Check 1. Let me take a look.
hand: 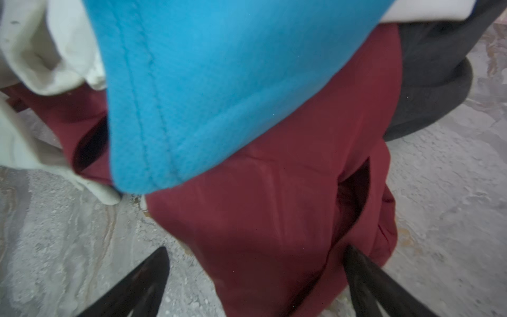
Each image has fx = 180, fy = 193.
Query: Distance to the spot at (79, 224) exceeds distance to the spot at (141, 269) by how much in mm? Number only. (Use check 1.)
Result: 96
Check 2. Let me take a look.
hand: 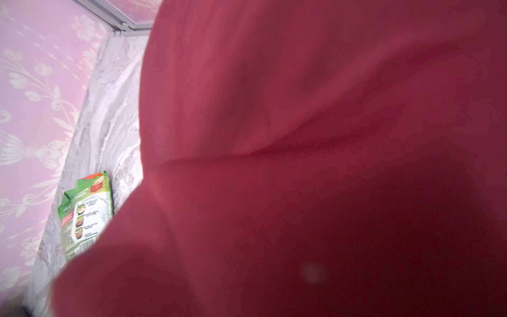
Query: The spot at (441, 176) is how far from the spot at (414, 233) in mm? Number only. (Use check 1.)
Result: 51
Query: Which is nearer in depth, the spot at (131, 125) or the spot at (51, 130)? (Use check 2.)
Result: spot at (131, 125)
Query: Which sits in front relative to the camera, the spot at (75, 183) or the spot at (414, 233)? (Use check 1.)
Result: spot at (414, 233)
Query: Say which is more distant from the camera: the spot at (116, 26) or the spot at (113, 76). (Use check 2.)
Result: spot at (116, 26)
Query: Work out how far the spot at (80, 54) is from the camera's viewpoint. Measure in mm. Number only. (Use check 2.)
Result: 404
